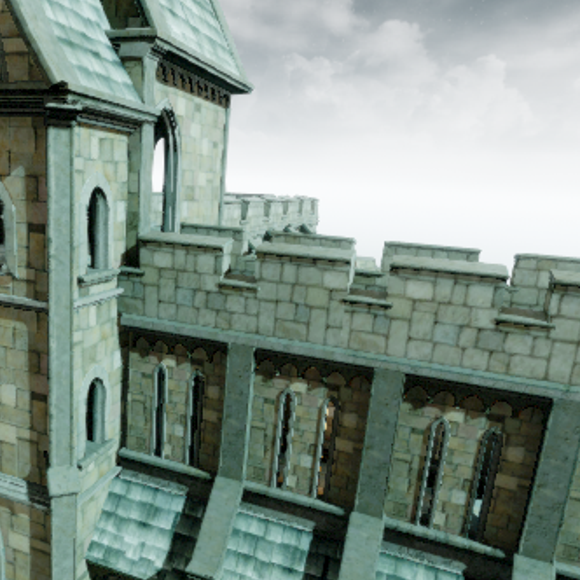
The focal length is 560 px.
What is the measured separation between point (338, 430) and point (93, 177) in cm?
765

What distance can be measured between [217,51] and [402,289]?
31.0 ft

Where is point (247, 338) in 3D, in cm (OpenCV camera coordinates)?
(-101, 109, 1243)

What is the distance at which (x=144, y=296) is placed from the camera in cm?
1292

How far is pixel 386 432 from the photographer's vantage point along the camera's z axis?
12014mm

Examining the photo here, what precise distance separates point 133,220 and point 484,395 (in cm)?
850

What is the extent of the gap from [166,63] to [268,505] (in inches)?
440

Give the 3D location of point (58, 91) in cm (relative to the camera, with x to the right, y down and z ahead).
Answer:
(-417, -355, 970)

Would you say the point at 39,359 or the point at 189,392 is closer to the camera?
the point at 39,359

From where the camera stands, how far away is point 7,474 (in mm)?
11912

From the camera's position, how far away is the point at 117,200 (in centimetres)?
1264

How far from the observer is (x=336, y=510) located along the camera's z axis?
1261cm

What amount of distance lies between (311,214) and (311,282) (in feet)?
73.4

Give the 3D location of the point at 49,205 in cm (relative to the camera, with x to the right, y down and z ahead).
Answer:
(-468, -165, 1035)

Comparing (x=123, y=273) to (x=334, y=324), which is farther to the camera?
(x=123, y=273)

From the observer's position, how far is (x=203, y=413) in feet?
43.5

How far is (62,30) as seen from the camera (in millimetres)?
10554

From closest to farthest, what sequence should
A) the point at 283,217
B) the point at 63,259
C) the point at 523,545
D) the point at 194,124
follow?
the point at 63,259
the point at 523,545
the point at 194,124
the point at 283,217

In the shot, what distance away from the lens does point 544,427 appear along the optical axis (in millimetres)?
11475

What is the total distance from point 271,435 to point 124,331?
4.39 meters

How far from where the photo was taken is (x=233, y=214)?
67.5 ft

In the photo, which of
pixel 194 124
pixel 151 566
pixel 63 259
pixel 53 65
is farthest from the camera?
pixel 194 124

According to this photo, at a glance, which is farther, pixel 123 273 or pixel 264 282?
pixel 123 273
